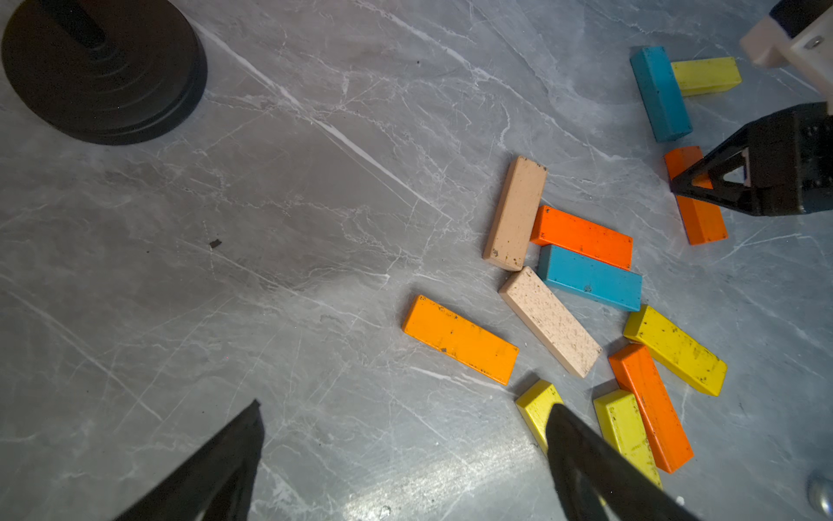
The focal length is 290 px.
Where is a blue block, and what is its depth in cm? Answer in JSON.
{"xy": [571, 272], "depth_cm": 23.7}
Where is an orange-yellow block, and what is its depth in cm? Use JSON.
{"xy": [432, 324], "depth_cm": 21.0}
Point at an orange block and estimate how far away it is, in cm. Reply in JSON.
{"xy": [634, 370], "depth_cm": 23.6}
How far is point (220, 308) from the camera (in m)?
0.20
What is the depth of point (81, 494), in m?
0.17
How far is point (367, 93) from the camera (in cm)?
24.4
